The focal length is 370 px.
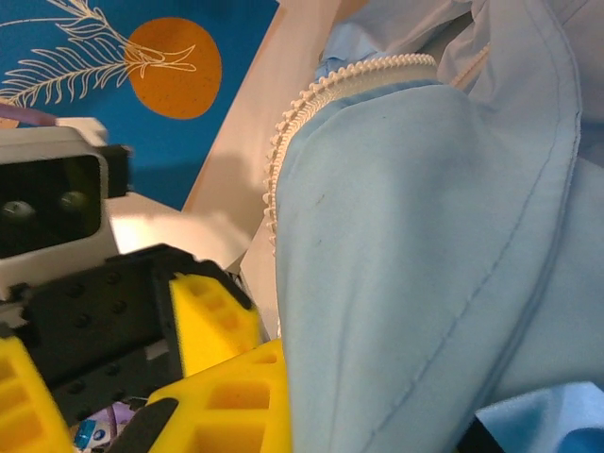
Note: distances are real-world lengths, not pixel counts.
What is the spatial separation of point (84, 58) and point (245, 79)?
256 millimetres

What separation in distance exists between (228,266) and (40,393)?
25.08 inches

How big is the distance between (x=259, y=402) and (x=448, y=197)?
54 mm

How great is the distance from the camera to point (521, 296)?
61 mm

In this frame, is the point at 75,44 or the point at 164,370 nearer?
the point at 164,370

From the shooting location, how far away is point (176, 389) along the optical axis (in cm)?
6.7

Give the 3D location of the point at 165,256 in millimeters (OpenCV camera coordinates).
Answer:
(-66, 15, 183)

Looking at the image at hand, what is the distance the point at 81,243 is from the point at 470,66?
294 millimetres

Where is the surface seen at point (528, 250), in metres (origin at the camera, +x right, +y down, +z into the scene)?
(0.041, 0.004, 0.066)

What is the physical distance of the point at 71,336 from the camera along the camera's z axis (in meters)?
0.161

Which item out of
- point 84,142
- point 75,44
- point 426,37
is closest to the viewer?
point 84,142

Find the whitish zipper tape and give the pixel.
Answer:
(323, 85)

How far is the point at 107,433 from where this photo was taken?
0.809 metres

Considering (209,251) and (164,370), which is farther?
(209,251)

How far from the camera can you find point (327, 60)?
63.2cm

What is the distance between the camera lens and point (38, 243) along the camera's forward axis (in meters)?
0.151

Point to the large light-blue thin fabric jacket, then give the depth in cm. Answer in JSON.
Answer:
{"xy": [425, 236], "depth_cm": 6.5}

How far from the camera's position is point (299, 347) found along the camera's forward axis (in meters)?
0.064

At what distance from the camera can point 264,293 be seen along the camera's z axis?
1.756 ft
